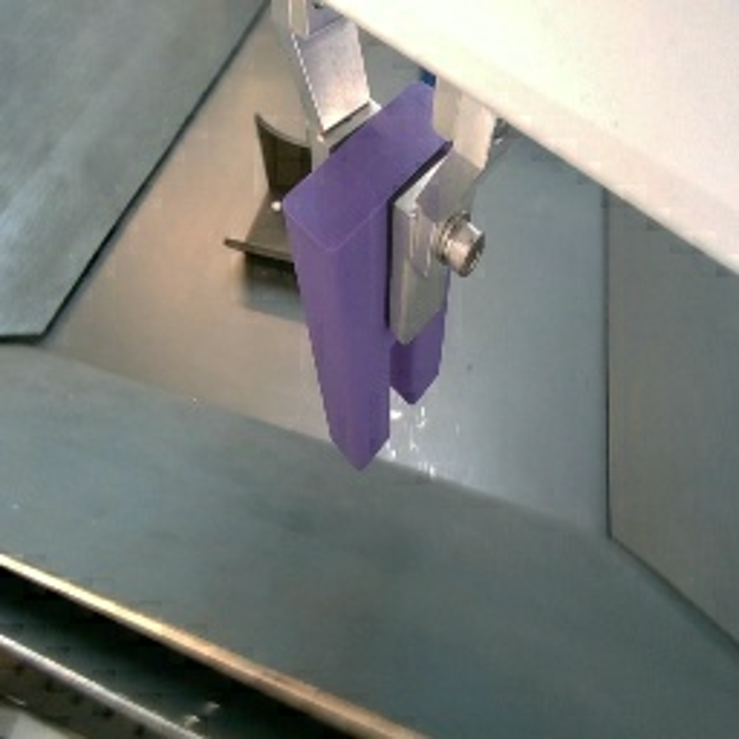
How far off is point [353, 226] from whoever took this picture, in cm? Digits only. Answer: 11.0
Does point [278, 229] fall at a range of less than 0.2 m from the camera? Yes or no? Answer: No.
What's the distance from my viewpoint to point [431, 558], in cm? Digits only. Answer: 26.3
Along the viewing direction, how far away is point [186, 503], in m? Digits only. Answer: 0.259
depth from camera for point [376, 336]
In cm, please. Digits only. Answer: 14.2
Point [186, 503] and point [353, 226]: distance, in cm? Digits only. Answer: 19.8
